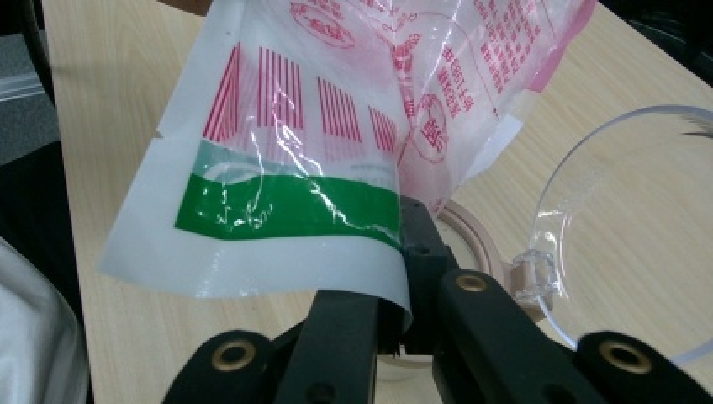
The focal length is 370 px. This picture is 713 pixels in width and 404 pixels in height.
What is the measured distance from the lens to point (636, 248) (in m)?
0.278

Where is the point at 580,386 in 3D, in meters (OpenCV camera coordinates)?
(0.030, 0.024, 0.048)

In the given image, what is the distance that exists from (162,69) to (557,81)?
1.265 feet

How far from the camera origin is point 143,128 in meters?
0.303

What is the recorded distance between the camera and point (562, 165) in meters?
0.142

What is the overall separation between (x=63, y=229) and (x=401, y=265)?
37.6cm

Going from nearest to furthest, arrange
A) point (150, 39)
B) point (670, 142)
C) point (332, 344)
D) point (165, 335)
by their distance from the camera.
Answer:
point (332, 344), point (670, 142), point (165, 335), point (150, 39)

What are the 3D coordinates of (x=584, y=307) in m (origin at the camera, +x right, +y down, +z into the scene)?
(0.158, 0.073, 0.251)

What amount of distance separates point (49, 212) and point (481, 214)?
0.388 m

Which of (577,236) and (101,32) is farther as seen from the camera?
(101,32)

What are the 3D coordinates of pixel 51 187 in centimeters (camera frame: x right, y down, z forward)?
(-29.6, -1.4, 35.3)

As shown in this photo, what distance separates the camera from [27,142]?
1048 millimetres

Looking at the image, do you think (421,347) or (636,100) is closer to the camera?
(421,347)

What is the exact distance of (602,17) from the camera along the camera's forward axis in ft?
1.414

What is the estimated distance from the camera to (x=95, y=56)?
343 mm

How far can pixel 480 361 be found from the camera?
0.056 meters

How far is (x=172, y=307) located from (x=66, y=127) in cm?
19.0

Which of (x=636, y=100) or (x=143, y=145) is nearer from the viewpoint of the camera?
(x=143, y=145)

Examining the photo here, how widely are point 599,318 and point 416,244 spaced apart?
0.235m

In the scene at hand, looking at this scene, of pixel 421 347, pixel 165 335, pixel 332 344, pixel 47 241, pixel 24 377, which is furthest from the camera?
pixel 47 241

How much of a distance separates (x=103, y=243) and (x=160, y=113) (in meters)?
0.121

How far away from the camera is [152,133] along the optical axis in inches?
11.86

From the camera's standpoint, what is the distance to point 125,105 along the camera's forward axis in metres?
0.315
